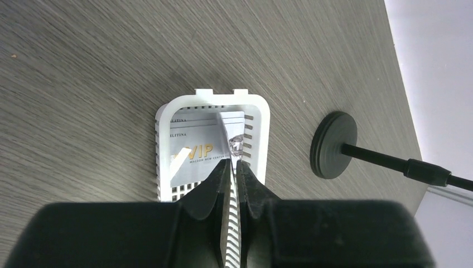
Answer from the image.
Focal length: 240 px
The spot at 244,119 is 1.7cm above the table.
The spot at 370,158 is 6.5cm above the table.
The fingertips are 8.9cm off the table.
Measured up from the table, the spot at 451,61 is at 7.4cm.
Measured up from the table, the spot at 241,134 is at 1.8cm.
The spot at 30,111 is 0.0cm above the table.
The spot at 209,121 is 1.5cm above the table.
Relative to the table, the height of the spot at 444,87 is 6.1cm.
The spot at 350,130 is 1.8cm above the table.
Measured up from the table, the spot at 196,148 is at 1.5cm.
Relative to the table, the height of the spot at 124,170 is 0.0cm.
